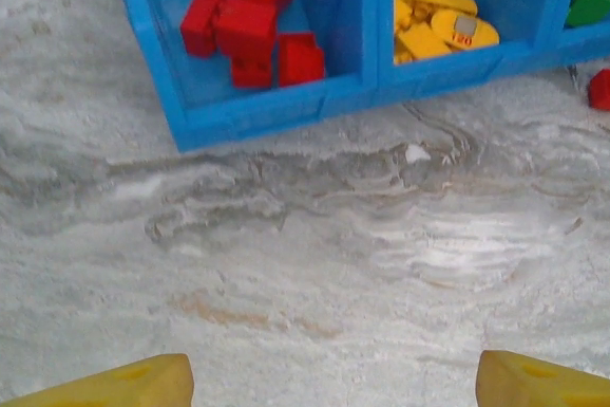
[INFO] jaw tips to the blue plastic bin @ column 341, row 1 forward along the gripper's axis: 10.9 inches.
